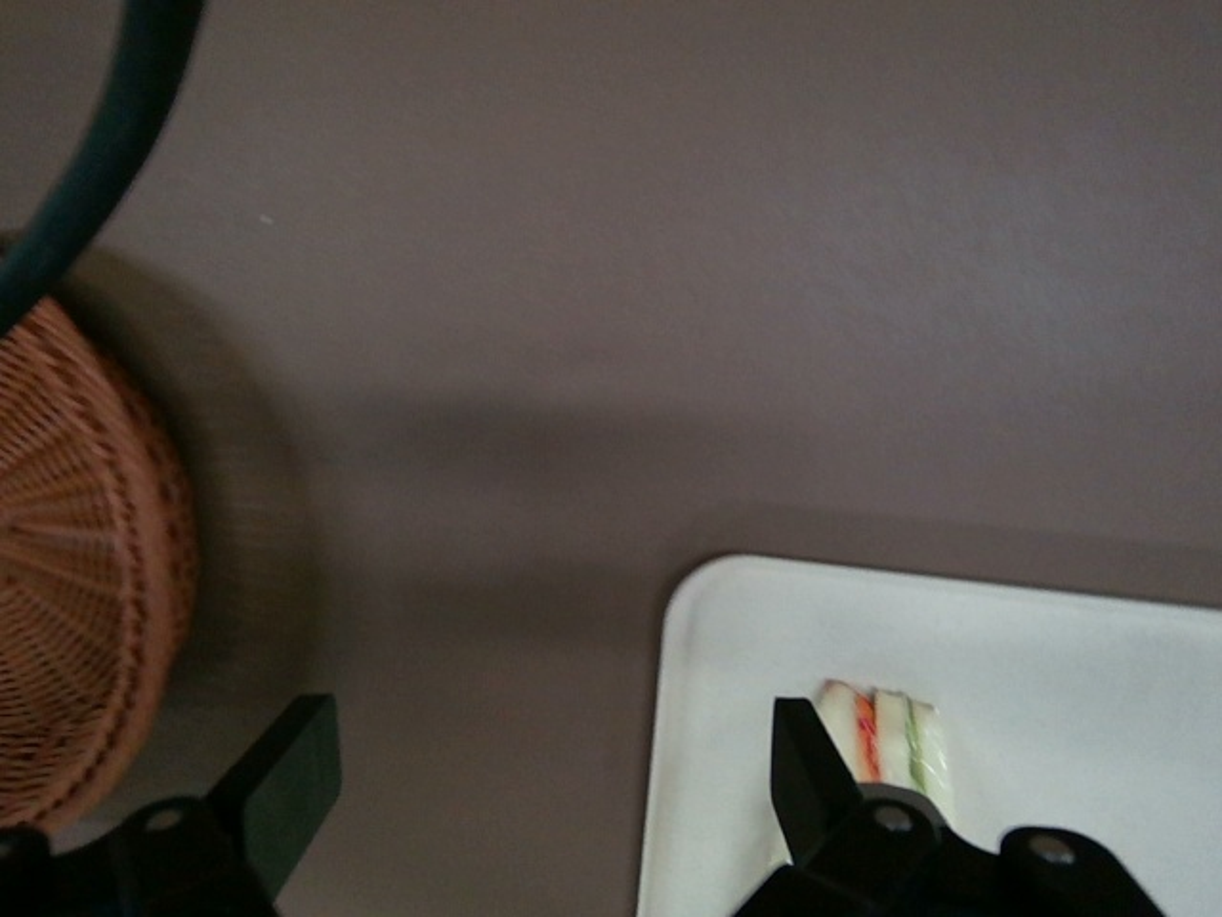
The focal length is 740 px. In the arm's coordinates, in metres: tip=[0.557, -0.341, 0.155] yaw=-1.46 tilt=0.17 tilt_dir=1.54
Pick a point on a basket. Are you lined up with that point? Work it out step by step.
Basket: pixel (100, 562)
Going straight down, the gripper lands at: (647, 540)
Error right in the image ≈ -0.251 m
Error up in the image ≈ -0.014 m
Image right, in the arm's axes = (cos(yaw), sin(yaw)) = (cos(-1.46), sin(-1.46)) = (0.111, -0.994)
Image up, in the arm's axes = (-sin(yaw), cos(yaw)) = (0.994, 0.111)
Move = error right × image right + error up × image up = -0.251 × (0.111, -0.994) + (-0.014) × (0.994, 0.111) = (-0.042, 0.248) m
Goal = tip + move = (0.557, -0.341) + (-0.042, 0.248) = (0.515, -0.093) m
Distance to move = √((-0.042)² + 0.248²) = 0.252 m
Lined up (within 0.02 m)? 0.252 ≥ 0.02, so no
